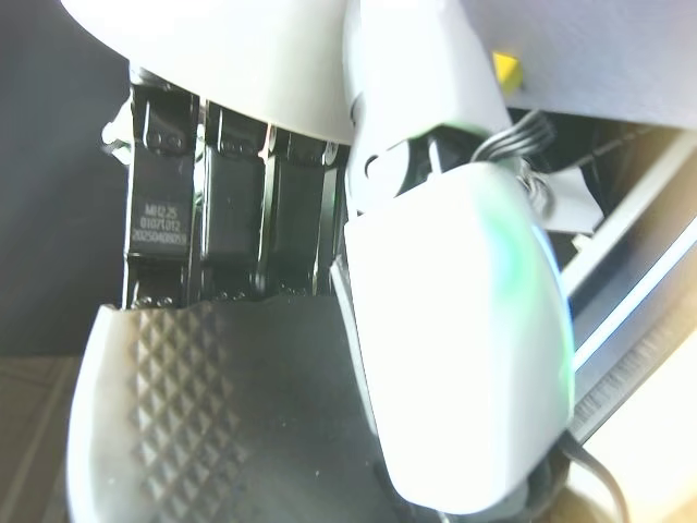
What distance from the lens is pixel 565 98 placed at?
0.356 metres
